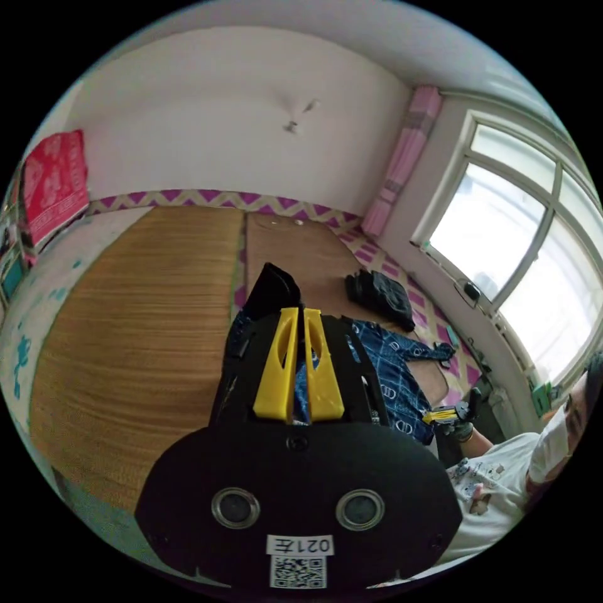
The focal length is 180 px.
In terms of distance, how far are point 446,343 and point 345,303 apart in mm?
954

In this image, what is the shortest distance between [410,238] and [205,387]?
268.1 centimetres

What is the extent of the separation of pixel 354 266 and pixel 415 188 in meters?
1.55

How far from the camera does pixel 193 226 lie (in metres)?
1.42

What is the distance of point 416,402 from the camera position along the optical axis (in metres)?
0.79

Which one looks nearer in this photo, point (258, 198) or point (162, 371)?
point (162, 371)

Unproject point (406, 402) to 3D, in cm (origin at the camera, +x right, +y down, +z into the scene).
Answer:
(54.5, 50.4, 76.9)

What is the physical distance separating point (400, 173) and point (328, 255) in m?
1.73

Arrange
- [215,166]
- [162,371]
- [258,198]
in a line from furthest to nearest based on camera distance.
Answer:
[258,198], [215,166], [162,371]

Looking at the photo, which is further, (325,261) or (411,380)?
(325,261)

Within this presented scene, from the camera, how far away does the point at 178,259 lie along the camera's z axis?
3.385 feet

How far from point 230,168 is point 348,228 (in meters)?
2.07

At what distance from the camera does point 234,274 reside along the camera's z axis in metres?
1.11

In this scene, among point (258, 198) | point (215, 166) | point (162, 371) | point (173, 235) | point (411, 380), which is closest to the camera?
point (162, 371)

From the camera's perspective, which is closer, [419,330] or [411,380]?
[411,380]

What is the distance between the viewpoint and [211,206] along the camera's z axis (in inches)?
76.45

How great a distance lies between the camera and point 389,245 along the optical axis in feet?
7.89

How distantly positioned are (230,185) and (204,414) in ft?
8.20

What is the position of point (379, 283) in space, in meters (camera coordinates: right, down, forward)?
(0.560, -0.186, 1.255)

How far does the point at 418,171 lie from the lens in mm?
1670

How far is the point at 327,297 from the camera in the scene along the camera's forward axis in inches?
48.64

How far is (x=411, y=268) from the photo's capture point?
7.026ft

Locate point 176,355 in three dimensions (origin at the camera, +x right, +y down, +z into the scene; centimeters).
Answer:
(-53.5, 19.9, 61.0)
